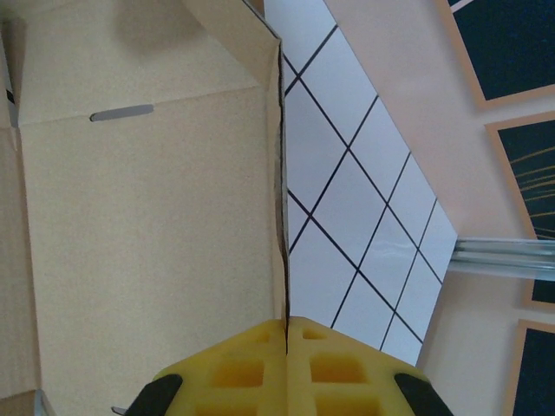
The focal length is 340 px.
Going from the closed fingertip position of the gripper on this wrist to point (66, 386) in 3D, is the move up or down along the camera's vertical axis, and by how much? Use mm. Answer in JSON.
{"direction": "down", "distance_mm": 60}

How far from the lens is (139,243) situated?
6.25 inches

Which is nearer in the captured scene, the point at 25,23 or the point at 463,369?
the point at 25,23

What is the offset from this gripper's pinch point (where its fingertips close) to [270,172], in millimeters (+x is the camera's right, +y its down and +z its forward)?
(-5, -50, 46)

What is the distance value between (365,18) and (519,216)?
1.132ft

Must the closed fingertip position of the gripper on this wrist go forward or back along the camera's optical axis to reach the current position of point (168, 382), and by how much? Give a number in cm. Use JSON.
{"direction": "back", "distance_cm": 3.2}

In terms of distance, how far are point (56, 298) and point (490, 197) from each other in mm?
515

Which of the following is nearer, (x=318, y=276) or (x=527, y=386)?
(x=318, y=276)

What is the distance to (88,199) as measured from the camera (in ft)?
0.546

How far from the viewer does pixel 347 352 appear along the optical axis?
71mm

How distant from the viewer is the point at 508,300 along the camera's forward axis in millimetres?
503

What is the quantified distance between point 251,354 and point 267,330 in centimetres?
1.2

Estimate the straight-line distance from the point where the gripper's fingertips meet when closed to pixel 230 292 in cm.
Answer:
5.9

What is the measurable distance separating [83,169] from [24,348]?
106 mm

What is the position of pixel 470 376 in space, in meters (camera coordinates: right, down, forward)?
(0.266, 0.227, 0.466)

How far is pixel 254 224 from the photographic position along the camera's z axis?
0.143 m

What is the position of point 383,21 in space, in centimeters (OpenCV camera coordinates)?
(11.2, -20.1, 35.8)

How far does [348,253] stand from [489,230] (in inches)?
11.31

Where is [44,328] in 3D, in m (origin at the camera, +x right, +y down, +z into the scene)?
(-0.127, 0.064, 0.185)

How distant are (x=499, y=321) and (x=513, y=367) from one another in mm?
65

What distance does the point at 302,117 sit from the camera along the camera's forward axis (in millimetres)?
347

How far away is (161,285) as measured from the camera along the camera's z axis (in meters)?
0.157

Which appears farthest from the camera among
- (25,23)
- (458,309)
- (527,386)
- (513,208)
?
(458,309)

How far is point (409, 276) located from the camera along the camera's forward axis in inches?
18.63

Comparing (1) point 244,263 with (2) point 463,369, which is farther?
(2) point 463,369

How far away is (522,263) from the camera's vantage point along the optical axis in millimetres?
507

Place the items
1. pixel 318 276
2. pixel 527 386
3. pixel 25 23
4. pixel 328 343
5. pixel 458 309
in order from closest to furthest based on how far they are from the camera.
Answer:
pixel 328 343 < pixel 25 23 < pixel 318 276 < pixel 527 386 < pixel 458 309
